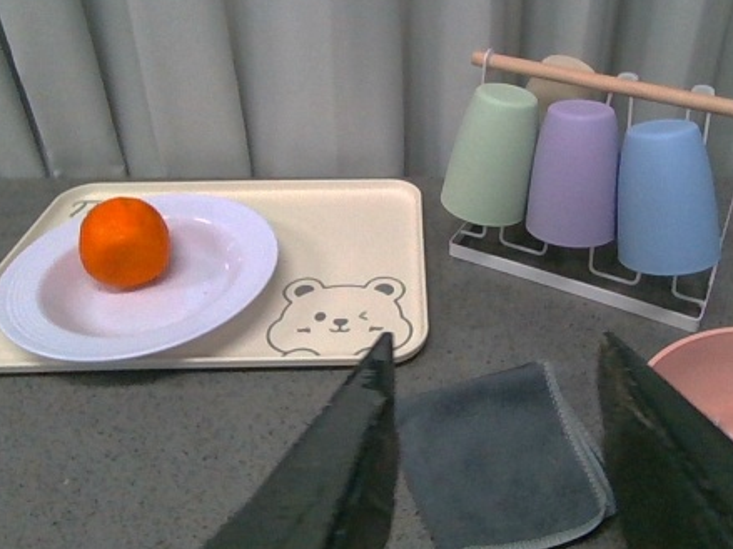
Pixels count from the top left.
Query: Relative to where the hand is now, is the grey cloth @ column 503, row 471 left or right?
Result: I'm going with right.
Query: how far in front of the tool tip is the grey cloth @ column 503, row 471, along the approach
Result: Around 202 mm to go.
